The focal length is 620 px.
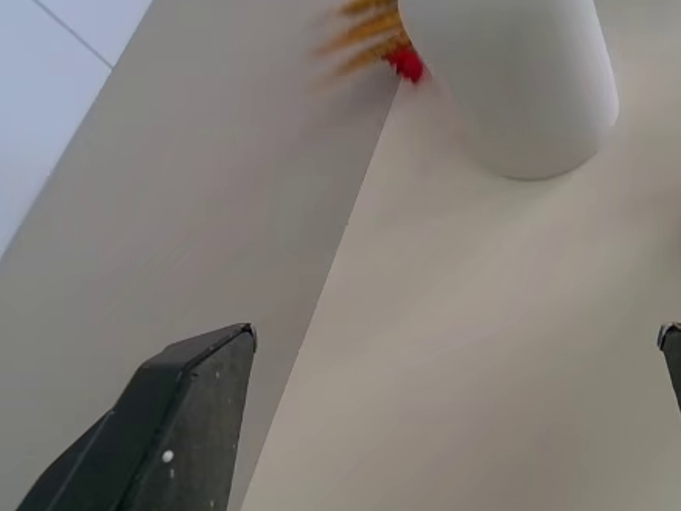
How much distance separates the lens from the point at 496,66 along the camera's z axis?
9.79 inches

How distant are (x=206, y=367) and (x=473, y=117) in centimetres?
22.7

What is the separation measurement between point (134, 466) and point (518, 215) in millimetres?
270

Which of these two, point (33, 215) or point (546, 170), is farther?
point (33, 215)

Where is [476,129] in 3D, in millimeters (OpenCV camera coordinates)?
(64, -59, 287)

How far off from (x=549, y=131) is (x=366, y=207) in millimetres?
125

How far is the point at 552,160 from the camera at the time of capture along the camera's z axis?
28.6 cm

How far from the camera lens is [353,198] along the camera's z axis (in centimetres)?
37.8

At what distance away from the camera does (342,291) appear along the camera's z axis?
34.6 cm

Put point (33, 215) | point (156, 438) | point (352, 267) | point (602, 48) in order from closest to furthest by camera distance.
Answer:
1. point (156, 438)
2. point (602, 48)
3. point (352, 267)
4. point (33, 215)

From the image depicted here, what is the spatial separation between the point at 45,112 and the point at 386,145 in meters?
0.444

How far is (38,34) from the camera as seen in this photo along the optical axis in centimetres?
66.4

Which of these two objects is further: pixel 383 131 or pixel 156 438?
pixel 383 131

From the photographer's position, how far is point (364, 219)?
1.192ft

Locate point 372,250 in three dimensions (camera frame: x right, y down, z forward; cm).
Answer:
(1.9, -0.2, 34.9)

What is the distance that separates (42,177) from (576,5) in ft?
1.893

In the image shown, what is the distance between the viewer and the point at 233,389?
0.307 feet

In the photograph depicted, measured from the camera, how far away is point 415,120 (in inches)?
14.94

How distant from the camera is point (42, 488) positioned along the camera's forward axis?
0.063 m

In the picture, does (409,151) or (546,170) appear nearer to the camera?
(546,170)

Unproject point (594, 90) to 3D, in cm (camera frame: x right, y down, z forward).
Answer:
(11.4, -7.4, 27.1)

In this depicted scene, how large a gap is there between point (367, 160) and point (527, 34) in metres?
0.158

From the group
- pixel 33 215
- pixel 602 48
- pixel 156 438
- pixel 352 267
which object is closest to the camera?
pixel 156 438
